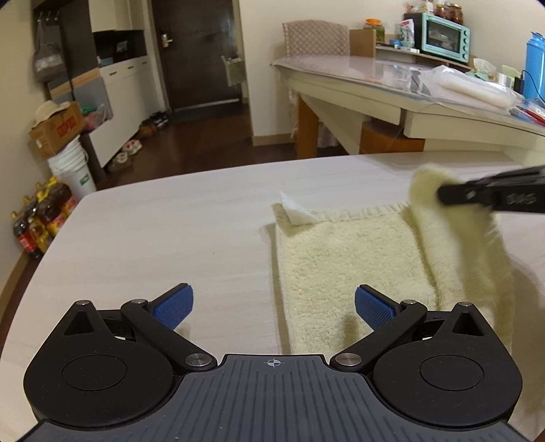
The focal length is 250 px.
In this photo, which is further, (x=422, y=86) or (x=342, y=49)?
(x=342, y=49)

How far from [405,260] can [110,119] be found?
233.2 cm

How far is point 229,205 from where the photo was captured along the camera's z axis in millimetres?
266

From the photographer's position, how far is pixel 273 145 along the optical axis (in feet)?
6.17

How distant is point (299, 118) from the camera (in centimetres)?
95.4

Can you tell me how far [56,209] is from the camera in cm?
115.2

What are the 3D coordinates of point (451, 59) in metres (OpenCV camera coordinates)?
(1.250, -1.152, 1.154)

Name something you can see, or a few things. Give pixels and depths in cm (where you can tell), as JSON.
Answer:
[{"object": "white label", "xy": [296, 213], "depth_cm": 22.3}, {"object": "blue flask", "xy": [535, 65]}, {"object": "pale yellow towel", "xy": [341, 265], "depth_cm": 19.0}, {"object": "white bucket", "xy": [72, 167], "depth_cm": 132.2}, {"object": "light table", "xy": [170, 221], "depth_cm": 25.2}, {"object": "teal oven", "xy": [443, 34]}]

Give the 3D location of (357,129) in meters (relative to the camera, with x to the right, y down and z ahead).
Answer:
(0.151, -0.168, 0.412)

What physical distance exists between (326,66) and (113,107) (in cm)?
208.5

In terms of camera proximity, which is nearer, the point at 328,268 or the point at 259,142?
the point at 328,268

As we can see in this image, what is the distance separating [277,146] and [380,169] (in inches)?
65.11

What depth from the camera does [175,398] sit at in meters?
0.05

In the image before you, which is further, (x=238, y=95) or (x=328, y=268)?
(x=238, y=95)

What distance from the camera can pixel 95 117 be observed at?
151.5cm

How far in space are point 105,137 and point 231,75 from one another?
1.45 meters

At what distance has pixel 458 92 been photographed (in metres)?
0.35

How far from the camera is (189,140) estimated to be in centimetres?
214.8
